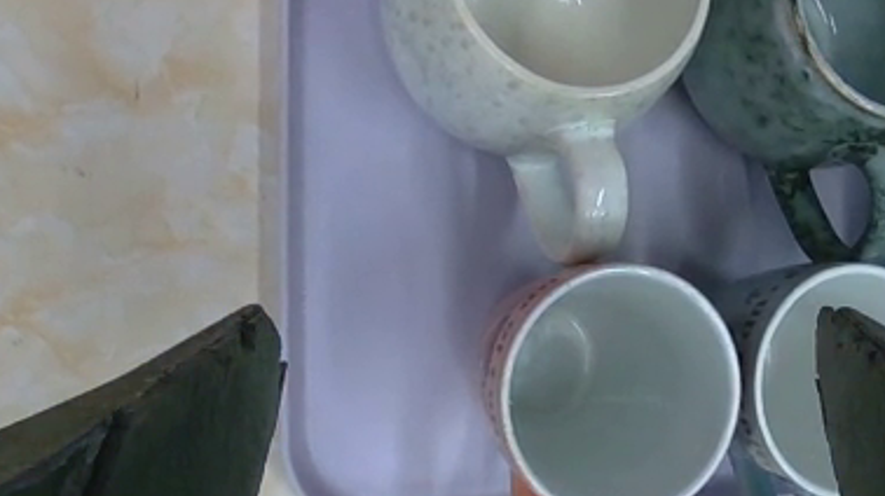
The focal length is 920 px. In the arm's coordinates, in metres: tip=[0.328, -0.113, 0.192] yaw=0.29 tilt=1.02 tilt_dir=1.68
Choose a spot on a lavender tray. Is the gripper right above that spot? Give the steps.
Lavender tray: at (368, 260)
Spot straight below the gripper: (418, 329)
Offset right in the picture ≈ -0.017 m
Offset up in the picture ≈ 0.023 m
Picture right, in the arm's axes = (cos(yaw), sin(yaw)) = (cos(0.29), sin(0.29)) = (0.958, 0.286)
Picture up, in the arm's axes = (-sin(yaw), cos(yaw)) = (-0.286, 0.958)
Move = offset right × picture right + offset up × picture up = -0.017 × (0.958, 0.286) + 0.023 × (-0.286, 0.958) = (-0.023, 0.017) m
Target = tip + move = (0.328, -0.113) + (-0.023, 0.017) = (0.305, -0.096) m
Distance to move = √((-0.023)² + 0.017²) = 0.029 m
Lined up (within 0.02 m)? 0.029 ≥ 0.02, so no
